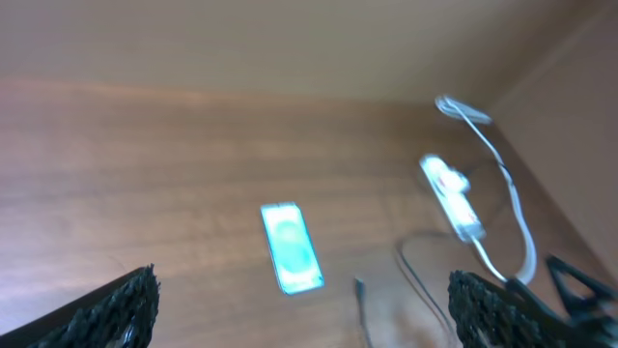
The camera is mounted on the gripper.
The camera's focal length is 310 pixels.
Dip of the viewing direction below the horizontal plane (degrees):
49
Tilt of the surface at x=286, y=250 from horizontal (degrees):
2
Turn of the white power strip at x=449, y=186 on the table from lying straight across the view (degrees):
71
